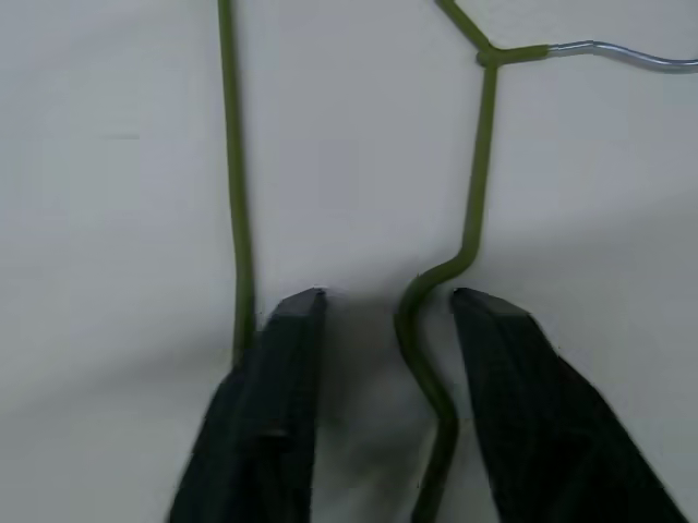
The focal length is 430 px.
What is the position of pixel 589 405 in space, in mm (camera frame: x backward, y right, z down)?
(-64, 37, 22)

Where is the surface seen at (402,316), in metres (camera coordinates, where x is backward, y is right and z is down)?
(-0.102, 0.014, 0.013)

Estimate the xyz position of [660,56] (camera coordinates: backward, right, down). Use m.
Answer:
(-0.127, 0.095, -0.062)

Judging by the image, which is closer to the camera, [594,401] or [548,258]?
[594,401]

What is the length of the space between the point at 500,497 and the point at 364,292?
5.0cm

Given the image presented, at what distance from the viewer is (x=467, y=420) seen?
97 millimetres

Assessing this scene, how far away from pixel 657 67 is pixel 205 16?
13.7 centimetres

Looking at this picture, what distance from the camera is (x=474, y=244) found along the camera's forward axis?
0.105 m

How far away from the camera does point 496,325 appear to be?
7.6 centimetres

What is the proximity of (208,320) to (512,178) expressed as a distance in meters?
0.084

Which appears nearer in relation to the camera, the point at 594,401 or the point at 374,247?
the point at 594,401

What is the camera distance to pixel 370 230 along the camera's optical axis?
0.353 ft

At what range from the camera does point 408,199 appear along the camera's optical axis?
11.0 centimetres

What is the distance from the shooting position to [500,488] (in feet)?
0.237

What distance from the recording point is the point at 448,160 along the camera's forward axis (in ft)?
0.370

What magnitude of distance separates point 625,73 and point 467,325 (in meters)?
0.096

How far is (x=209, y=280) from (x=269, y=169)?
0.033m

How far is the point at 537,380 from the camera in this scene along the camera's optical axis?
0.066 metres

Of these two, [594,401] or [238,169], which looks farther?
[238,169]

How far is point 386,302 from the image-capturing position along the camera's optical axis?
0.338 ft
